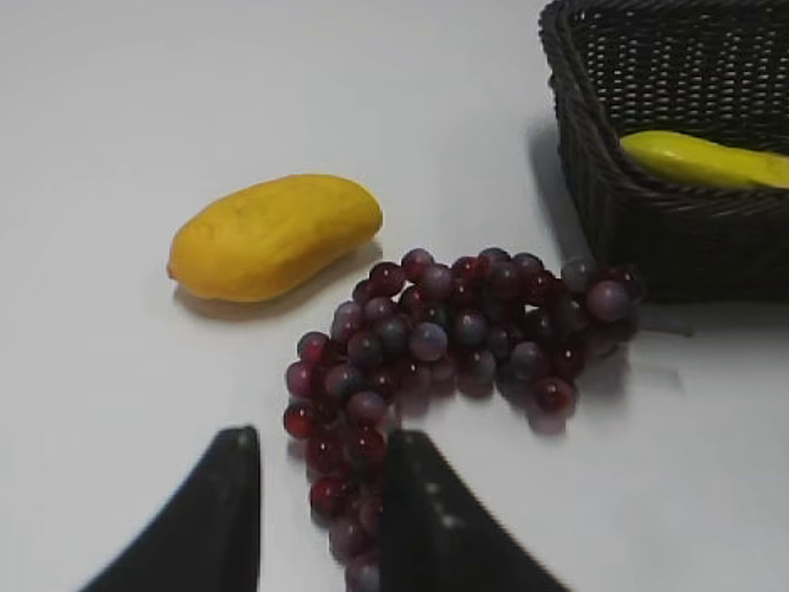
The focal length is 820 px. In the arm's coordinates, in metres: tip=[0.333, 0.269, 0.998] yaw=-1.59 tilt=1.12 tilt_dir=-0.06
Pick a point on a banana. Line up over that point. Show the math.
Banana: at (731, 160)
Going straight down, the gripper lands: below the image
Gap right in the image: about 0.255 m
Gap up in the image: about 0.316 m
Image right, in the arm's axes = (cos(yaw), sin(yaw)) = (cos(-1.59), sin(-1.59)) = (-0.019, -1.000)
Image up, in the arm's axes = (-sin(yaw), cos(yaw)) = (1.000, -0.019)
Move = gap right * image right + gap up * image up = 0.255 * (-0.019, -1.000) + 0.316 * (1.000, -0.019) = (0.311, -0.261) m
Target = tip + move = (0.333, 0.269) + (0.311, -0.261) = (0.644, 0.008) m
Distance to move = sqrt(0.311^2 + (-0.261)^2) = 0.406 m
Lined up to begin with (within 0.02 m)? 0.406 >= 0.02, so no
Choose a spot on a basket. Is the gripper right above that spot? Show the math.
Basket: at (705, 238)
Going straight down, the gripper lands: below the image
Gap right in the image: about 0.207 m
Gap up in the image: about 0.233 m
Image right, in the arm's axes = (cos(yaw), sin(yaw)) = (cos(-1.59), sin(-1.59)) = (-0.019, -1.000)
Image up, in the arm's axes = (-sin(yaw), cos(yaw)) = (1.000, -0.019)
Move = gap right * image right + gap up * image up = 0.207 * (-0.019, -1.000) + 0.233 * (1.000, -0.019) = (0.229, -0.211) m
Target = tip + move = (0.333, 0.269) + (0.229, -0.211) = (0.562, 0.058) m
Distance to move = sqrt(0.229^2 + (-0.211)^2) = 0.311 m
Lined up (within 0.02 m)? 0.311 >= 0.02, so no
